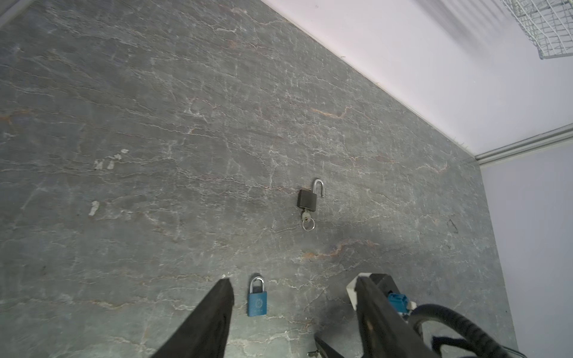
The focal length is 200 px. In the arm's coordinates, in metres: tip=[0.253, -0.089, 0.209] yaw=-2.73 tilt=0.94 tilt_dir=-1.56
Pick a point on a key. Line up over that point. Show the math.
Key: pixel (306, 217)
Spot straight below the gripper: (214, 273)
Gap right in the image ≈ 0.135 m
Gap up in the image ≈ 0.076 m
Image right, in the arm's axes = (cos(yaw), sin(yaw)) = (cos(-2.73), sin(-2.73)) = (-0.916, -0.400)
Image up, in the arm's axes = (-sin(yaw), cos(yaw)) = (0.400, -0.916)
Move = gap right × image right + gap up × image up = 0.135 × (-0.916, -0.400) + 0.076 × (0.400, -0.916) = (-0.093, -0.124) m
Goal = tip + move = (0.253, -0.089) + (-0.093, -0.124) = (0.160, -0.213) m
Distance to move = √((-0.093)² + (-0.124)²) = 0.155 m
Lined up before moving (within 0.02 m)? 0.155 ≥ 0.02, so no
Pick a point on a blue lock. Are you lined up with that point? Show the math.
Blue lock: pixel (257, 299)
Spot straight below the gripper: (214, 273)
Gap right in the image ≈ 0.055 m
Gap up in the image ≈ -0.031 m
Image right, in the arm's axes = (cos(yaw), sin(yaw)) = (cos(-2.73), sin(-2.73)) = (-0.916, -0.400)
Image up, in the arm's axes = (-sin(yaw), cos(yaw)) = (0.400, -0.916)
Move = gap right × image right + gap up × image up = 0.055 × (-0.916, -0.400) + (-0.031) × (0.400, -0.916) = (-0.063, 0.006) m
Goal = tip + move = (0.253, -0.089) + (-0.063, 0.006) = (0.190, -0.083) m
Distance to move = √((-0.063)² + 0.006²) = 0.063 m
Lined up (within 0.02 m)? 0.063 ≥ 0.02, so no
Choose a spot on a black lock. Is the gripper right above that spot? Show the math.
Black lock: pixel (307, 199)
Spot straight below the gripper: (214, 273)
Gap right in the image ≈ 0.133 m
Gap up in the image ≈ 0.102 m
Image right, in the arm's axes = (cos(yaw), sin(yaw)) = (cos(-2.73), sin(-2.73)) = (-0.916, -0.400)
Image up, in the arm's axes = (-sin(yaw), cos(yaw)) = (0.400, -0.916)
Move = gap right × image right + gap up × image up = 0.133 × (-0.916, -0.400) + 0.102 × (0.400, -0.916) = (-0.081, -0.147) m
Goal = tip + move = (0.253, -0.089) + (-0.081, -0.147) = (0.172, -0.236) m
Distance to move = √((-0.081)² + (-0.147)²) = 0.168 m
Lined up (within 0.02 m)? 0.168 ≥ 0.02, so no
